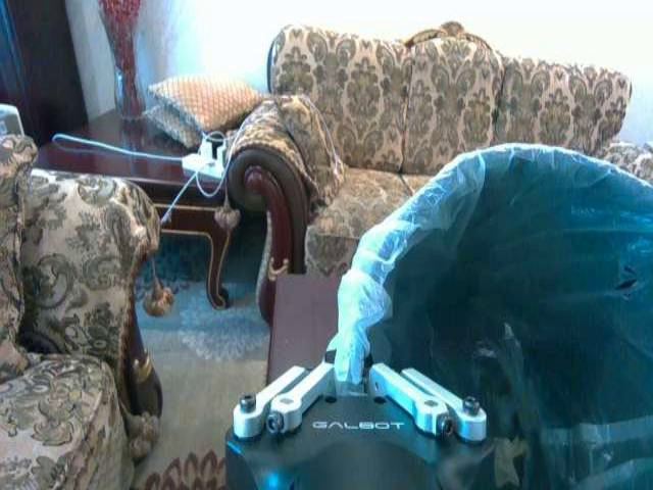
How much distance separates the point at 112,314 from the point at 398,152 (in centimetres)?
146.0

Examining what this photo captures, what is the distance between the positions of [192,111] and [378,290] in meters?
1.557

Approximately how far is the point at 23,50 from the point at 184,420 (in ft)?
5.009

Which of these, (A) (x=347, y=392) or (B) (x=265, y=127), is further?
(B) (x=265, y=127)

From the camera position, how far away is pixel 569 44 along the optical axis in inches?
78.02

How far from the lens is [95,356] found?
79.0 centimetres

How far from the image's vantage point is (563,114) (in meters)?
1.808

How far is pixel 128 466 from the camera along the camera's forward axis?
917 millimetres

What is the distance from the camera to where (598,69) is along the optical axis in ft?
5.938

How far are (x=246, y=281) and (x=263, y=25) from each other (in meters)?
1.114

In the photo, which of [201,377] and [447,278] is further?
[201,377]

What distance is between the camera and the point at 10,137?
0.755 m

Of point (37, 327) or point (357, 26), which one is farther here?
point (357, 26)

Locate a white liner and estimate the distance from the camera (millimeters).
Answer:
(408, 235), 175 millimeters

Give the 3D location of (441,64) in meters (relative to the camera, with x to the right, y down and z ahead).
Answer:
(0.592, -0.746, 1.767)

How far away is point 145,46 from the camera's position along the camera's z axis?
1.894 m

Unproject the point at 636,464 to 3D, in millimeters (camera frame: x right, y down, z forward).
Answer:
(199, 105, 215)

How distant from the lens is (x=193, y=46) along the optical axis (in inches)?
75.01
